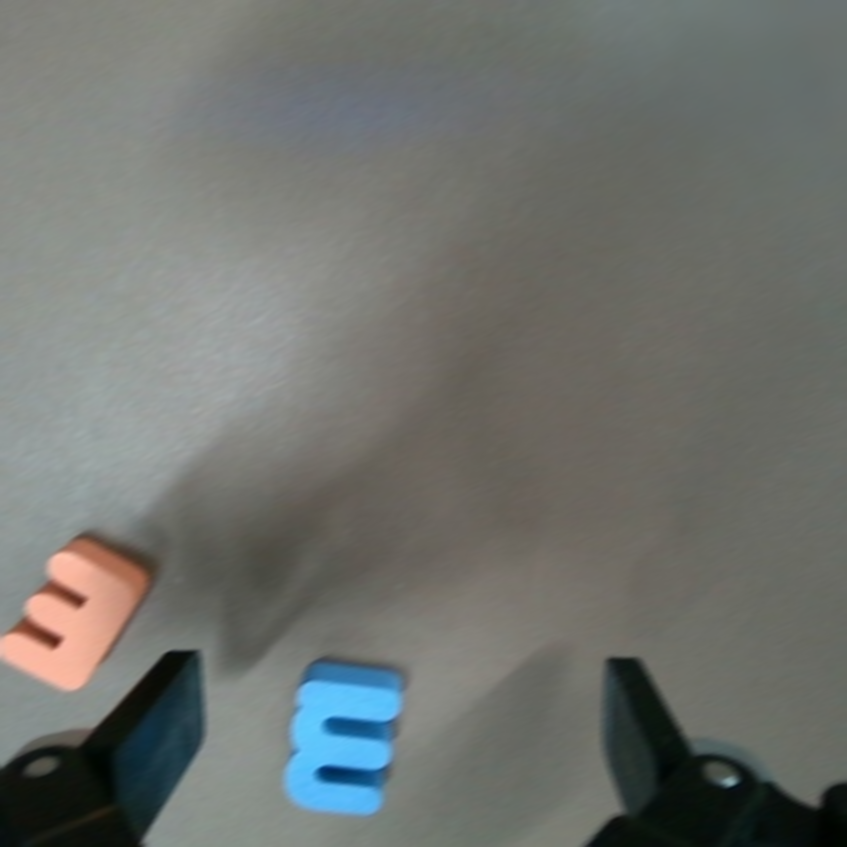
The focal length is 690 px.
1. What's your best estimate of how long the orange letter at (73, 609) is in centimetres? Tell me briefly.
Around 3.4 cm, longest side.
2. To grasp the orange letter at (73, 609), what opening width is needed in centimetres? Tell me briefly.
It measures about 2.0 cm.
